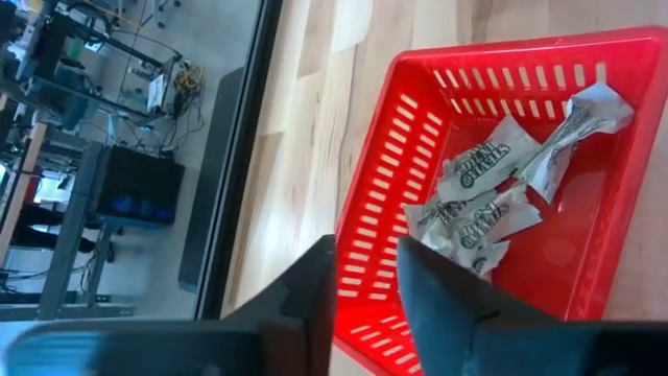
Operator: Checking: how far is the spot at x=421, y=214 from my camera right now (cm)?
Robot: 19.6 centimeters.
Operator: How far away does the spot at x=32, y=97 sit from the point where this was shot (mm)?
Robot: 2618 millimeters.
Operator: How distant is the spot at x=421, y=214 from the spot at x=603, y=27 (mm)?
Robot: I get 132 millimeters.
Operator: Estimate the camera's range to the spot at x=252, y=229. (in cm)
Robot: 32.6 centimeters or so.
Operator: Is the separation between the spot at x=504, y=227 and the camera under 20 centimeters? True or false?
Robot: True.
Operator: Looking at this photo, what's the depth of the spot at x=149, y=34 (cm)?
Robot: Looks like 338.2 centimeters.
